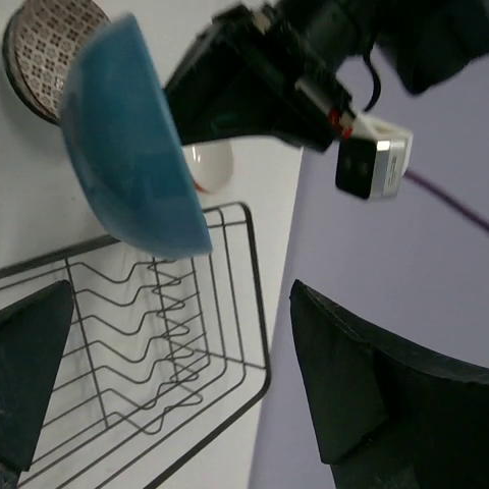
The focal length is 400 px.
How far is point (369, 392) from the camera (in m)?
0.080
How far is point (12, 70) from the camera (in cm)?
32.4
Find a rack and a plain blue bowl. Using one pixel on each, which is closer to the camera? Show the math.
Rack: pixel (166, 361), depth: about 53.5 cm
Plain blue bowl: pixel (120, 137), depth: about 15.0 cm
Compare the depths: 15.0 < 53.5
Closer to the camera: plain blue bowl
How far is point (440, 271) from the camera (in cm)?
55.5
